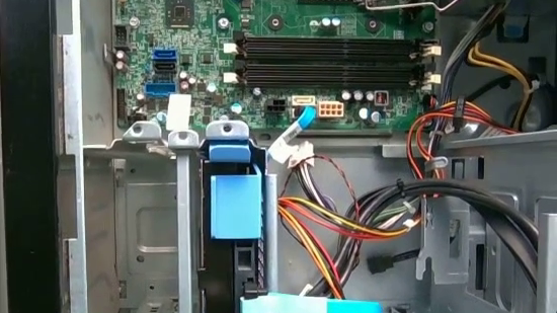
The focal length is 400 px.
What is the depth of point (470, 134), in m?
0.273
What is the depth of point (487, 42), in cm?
32.0
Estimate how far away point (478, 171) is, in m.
0.269
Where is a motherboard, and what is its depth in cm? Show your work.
Location: (256, 27)
Endpoints: (114, 35), (432, 35)
Size in pixels = 432 - 114 = 318 px
Physical size ≈ 24.1 cm
Depth = focal length · physical size / size in pixels = 400 · 24.1 / 318 = 30.3 cm
